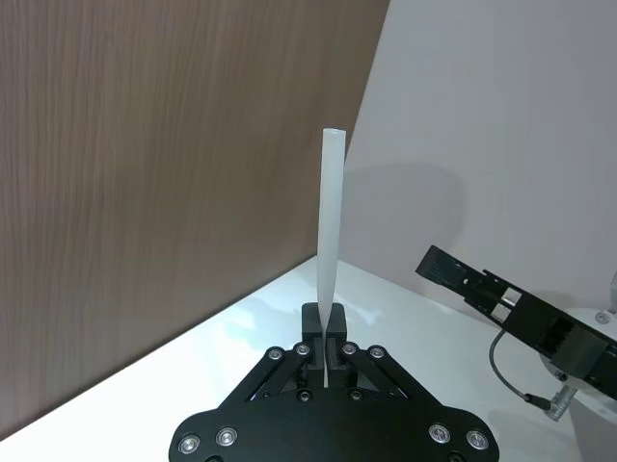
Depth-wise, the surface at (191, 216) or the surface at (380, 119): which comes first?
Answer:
surface at (191, 216)
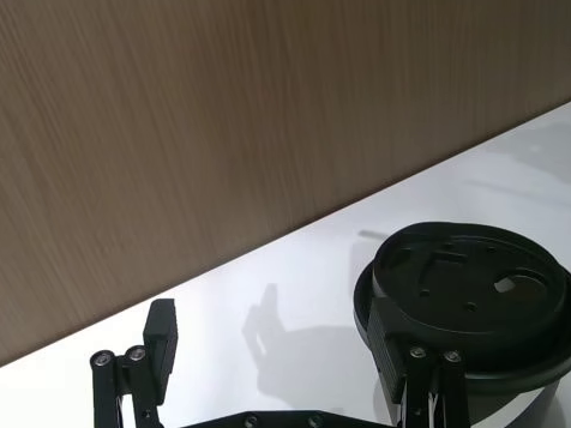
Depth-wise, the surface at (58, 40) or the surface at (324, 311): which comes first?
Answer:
surface at (58, 40)
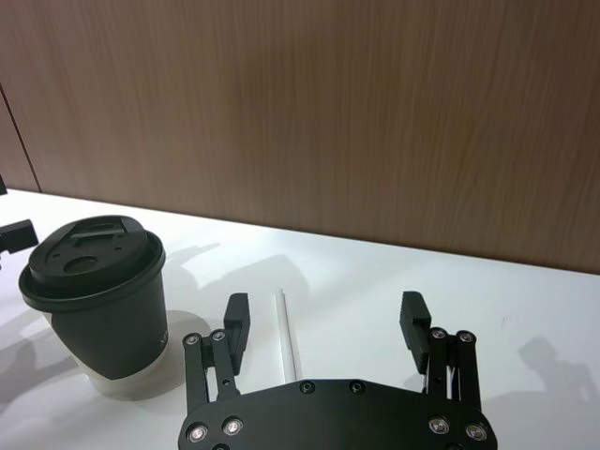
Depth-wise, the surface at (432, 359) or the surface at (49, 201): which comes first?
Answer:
surface at (432, 359)
